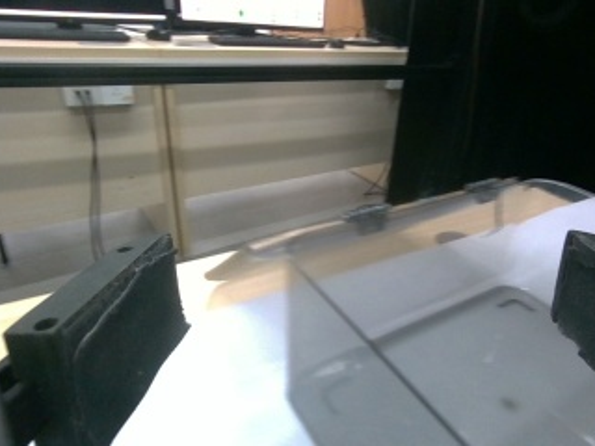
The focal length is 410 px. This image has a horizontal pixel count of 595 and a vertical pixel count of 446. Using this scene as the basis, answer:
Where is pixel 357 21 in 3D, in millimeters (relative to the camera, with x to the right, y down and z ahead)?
(292, -972, 1921)

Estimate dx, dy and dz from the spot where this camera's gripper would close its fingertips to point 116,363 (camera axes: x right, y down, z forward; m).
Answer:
(-0.049, 0.017, -0.041)

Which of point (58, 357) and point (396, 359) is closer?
point (58, 357)

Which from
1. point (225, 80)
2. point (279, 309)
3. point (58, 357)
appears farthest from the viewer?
point (225, 80)

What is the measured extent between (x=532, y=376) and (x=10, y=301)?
4.949 ft

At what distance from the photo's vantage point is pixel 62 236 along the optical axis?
1.636 m

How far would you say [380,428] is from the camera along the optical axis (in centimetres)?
21.7

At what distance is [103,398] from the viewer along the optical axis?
2.68 inches

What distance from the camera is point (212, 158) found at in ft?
4.761

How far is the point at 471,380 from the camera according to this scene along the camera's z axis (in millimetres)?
246

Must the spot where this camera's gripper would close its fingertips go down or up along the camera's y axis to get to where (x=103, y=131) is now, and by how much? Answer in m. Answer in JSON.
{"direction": "up", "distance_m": 0.275}

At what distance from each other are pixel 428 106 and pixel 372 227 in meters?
1.227

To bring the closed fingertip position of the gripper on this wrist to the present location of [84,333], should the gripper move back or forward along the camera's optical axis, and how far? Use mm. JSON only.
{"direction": "back", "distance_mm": 48}

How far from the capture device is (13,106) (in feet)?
3.552

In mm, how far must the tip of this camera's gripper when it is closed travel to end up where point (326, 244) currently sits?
109

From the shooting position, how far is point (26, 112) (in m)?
1.101

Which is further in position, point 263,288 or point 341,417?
point 263,288

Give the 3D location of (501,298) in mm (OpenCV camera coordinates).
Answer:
(167, 62, 319)

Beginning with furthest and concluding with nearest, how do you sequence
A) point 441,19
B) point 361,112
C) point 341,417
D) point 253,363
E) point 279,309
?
point 361,112
point 441,19
point 279,309
point 253,363
point 341,417

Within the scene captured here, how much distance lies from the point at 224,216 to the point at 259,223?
167 millimetres

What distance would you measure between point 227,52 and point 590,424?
1.276 metres

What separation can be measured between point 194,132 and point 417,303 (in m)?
1.207

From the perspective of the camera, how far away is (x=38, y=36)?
4.013 feet

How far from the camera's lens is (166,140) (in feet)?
4.342

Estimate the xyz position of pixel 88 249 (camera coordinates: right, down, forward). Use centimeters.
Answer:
(-78.5, 10.2, 157.4)

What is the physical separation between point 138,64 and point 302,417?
85.0 cm

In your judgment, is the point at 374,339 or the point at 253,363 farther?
the point at 374,339
